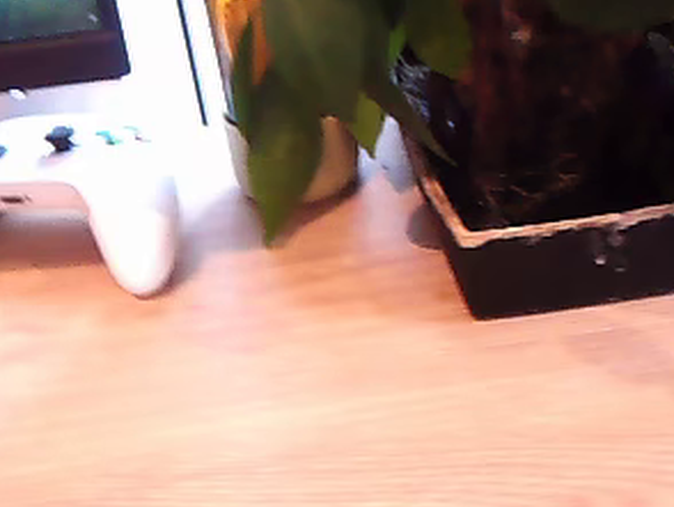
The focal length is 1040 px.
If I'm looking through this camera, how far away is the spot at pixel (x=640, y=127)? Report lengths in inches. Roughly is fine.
19
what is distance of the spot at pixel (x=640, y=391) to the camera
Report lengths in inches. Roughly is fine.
15
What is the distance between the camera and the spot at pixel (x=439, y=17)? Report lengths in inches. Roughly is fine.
16
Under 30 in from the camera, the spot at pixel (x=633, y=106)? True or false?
True
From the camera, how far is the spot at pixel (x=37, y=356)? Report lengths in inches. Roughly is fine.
17
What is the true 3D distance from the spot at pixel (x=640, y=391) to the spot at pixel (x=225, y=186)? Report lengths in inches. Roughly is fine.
10
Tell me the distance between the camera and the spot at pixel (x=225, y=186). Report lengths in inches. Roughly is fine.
21
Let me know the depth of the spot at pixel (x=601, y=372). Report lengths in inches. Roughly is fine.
15
